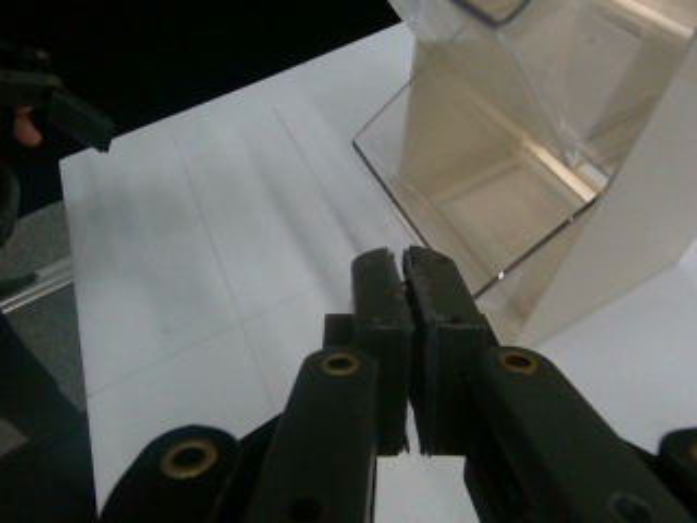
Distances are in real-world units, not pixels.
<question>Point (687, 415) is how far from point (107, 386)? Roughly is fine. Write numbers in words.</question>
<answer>thirty-three centimetres</answer>
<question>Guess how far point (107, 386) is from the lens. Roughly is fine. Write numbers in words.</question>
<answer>thirty centimetres</answer>
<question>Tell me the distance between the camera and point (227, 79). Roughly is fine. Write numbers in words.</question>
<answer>one hundred thirteen centimetres</answer>
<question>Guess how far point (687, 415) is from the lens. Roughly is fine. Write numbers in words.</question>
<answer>twenty-three centimetres</answer>
